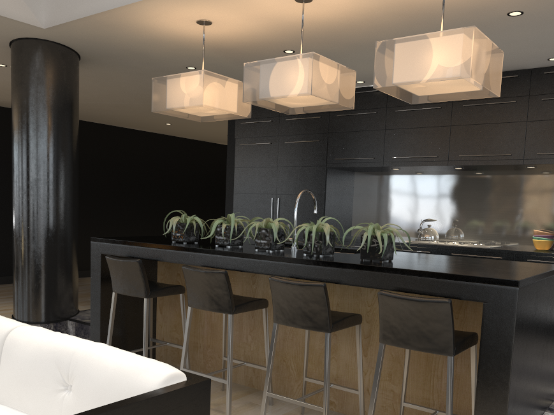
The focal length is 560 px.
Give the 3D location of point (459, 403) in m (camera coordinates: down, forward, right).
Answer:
(1.14, 3.20, 1.06)

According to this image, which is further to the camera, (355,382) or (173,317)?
(173,317)

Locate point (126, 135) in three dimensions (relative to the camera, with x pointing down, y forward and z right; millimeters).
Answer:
(-1323, 10580, -2796)

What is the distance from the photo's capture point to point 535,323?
2.85 m

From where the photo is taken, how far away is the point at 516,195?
6.14m

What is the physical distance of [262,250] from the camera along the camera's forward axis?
367 cm

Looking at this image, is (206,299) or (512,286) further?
(206,299)

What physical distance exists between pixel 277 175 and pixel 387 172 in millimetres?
1353

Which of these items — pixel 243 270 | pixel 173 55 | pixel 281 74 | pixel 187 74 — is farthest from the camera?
pixel 173 55

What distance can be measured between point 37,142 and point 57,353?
134 inches

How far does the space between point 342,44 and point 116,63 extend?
234 cm

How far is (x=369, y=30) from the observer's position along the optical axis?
4539mm

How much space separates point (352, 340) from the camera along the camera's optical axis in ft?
11.9

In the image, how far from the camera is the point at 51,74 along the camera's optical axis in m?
5.09

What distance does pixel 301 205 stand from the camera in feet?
22.7

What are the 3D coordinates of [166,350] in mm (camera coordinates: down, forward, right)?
(1208, 4642, -934)

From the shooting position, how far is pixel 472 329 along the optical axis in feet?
10.4

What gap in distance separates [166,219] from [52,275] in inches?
250

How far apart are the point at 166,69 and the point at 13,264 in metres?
2.49

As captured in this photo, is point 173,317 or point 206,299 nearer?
point 206,299

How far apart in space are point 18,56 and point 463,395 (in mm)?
4519

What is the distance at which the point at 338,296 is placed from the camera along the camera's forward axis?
369cm

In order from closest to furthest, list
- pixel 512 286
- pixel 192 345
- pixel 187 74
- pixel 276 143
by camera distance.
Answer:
pixel 512 286 < pixel 187 74 < pixel 192 345 < pixel 276 143
